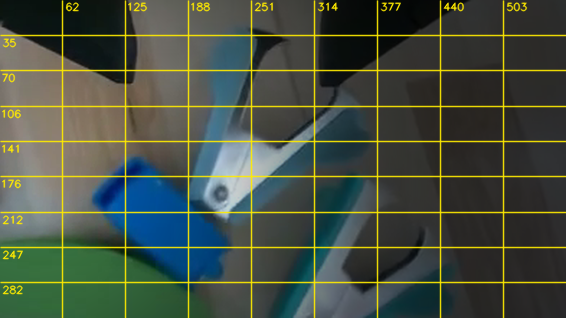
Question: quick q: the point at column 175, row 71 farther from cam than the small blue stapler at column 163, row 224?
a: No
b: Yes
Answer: b

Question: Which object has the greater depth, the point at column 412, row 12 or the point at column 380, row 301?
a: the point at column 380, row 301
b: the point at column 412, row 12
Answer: a

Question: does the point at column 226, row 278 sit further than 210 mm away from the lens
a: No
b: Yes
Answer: a

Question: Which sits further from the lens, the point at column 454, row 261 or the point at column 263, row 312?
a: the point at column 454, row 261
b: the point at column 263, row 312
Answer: a

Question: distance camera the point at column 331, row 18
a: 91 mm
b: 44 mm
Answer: a

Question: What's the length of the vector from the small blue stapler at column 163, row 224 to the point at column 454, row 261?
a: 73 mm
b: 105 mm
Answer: b

